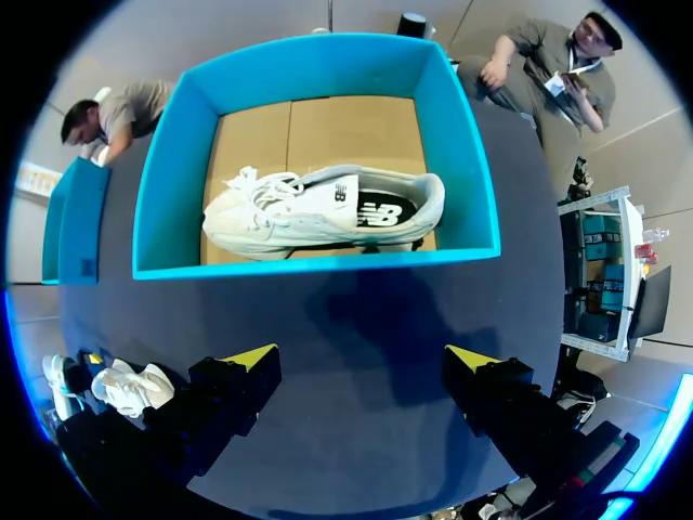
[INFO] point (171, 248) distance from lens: 0.217 m
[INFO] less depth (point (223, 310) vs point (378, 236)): point (378, 236)
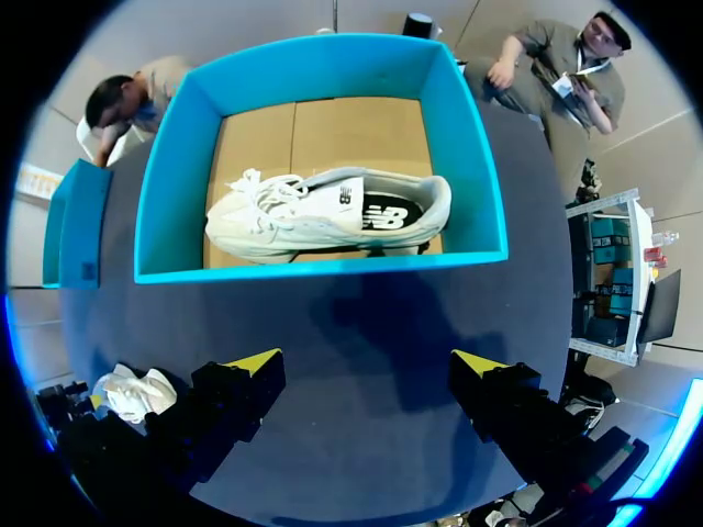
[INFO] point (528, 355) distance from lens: 0.323 m
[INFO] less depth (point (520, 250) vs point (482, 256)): point (482, 256)
